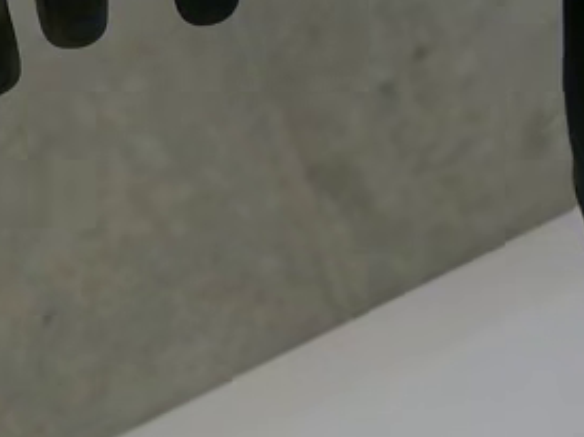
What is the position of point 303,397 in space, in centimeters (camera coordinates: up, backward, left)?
(-11.3, -51.9, -0.7)

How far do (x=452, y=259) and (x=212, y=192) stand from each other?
20.5 centimetres

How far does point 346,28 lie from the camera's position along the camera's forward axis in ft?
2.17

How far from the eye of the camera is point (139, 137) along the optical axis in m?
0.60

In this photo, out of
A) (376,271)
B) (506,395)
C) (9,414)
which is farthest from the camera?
(376,271)

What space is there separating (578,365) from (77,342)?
1.105 feet

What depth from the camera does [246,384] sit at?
59.1 cm

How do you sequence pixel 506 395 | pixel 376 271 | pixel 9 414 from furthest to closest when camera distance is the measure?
pixel 376 271
pixel 9 414
pixel 506 395

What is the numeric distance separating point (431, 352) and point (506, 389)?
9.0 cm

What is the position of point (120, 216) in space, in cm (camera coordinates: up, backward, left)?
(0.1, -59.6, 12.3)

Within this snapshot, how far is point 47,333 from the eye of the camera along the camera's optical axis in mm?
575

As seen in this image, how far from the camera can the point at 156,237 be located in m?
0.60

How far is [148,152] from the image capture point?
605 mm

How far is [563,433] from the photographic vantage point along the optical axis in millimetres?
357

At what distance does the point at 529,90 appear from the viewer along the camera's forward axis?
71.7cm

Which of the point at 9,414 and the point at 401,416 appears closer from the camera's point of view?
the point at 401,416

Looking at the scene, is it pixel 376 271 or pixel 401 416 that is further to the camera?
pixel 376 271

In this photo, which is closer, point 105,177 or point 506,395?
point 506,395

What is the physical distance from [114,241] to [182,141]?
8.8 centimetres

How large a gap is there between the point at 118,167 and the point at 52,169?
1.81 inches

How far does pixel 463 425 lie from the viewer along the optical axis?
0.40 meters

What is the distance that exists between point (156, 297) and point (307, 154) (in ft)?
0.52

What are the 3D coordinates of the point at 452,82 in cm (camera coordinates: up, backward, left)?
(10.5, -69.2, -12.5)
